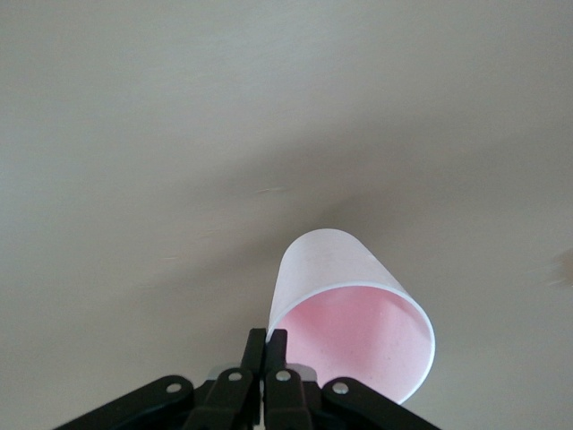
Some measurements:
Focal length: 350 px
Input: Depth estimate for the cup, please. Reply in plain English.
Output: 0.248 m from the camera.
